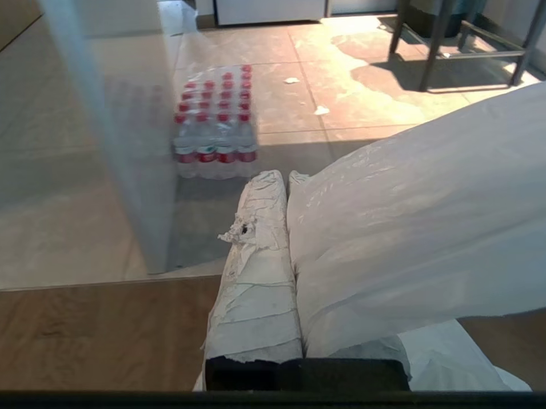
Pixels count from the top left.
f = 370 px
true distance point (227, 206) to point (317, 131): 0.50 meters
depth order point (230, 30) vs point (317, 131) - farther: point (230, 30)
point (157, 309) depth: 0.84 meters
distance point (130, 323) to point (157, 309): 0.06 meters
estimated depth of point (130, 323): 0.82 meters
